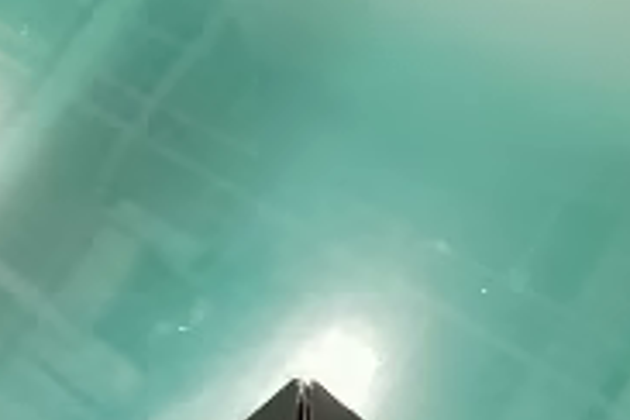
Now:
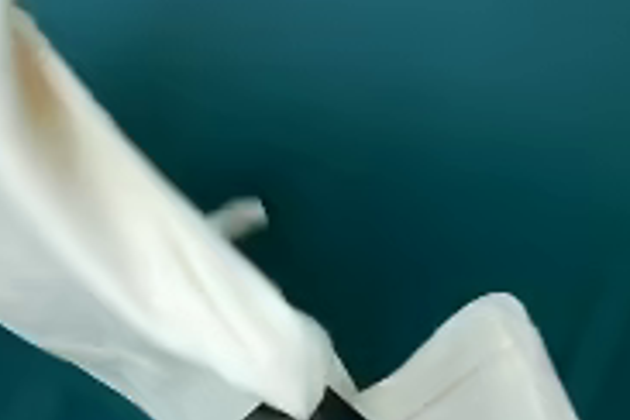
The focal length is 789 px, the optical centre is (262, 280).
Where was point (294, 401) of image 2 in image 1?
moved
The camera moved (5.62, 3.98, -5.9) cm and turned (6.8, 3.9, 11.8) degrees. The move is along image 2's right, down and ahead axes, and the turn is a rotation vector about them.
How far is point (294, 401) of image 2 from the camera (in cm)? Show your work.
In image 1: it moved, so can't triangulate
Estimated depth ≈ 14.9 cm
